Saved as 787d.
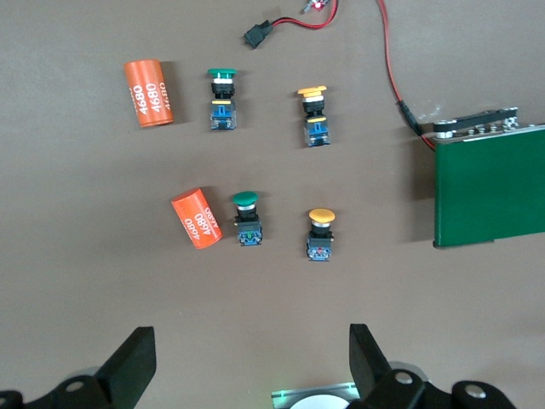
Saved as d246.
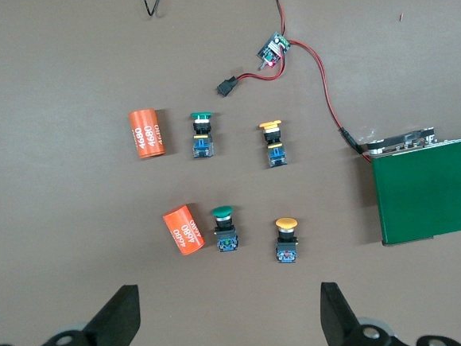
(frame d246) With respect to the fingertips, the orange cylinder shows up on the left side of the frame.
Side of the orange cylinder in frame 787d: left.
